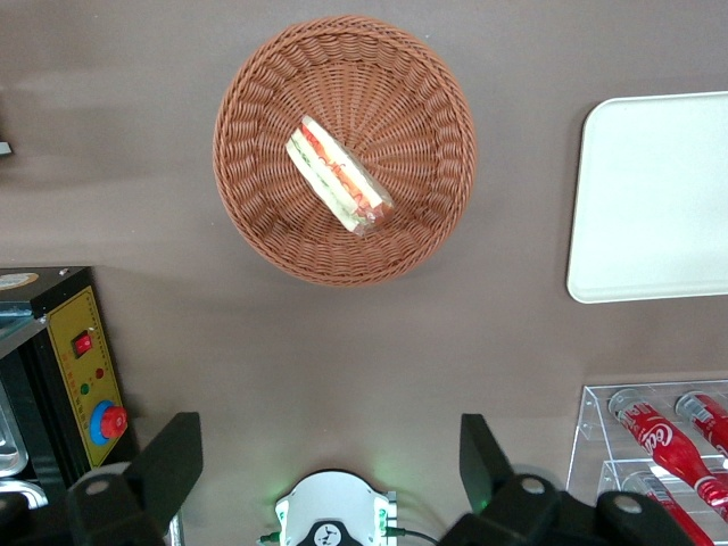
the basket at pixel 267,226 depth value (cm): 53.8
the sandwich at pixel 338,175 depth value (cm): 45.6
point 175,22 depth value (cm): 48.7
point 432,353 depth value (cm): 64.6
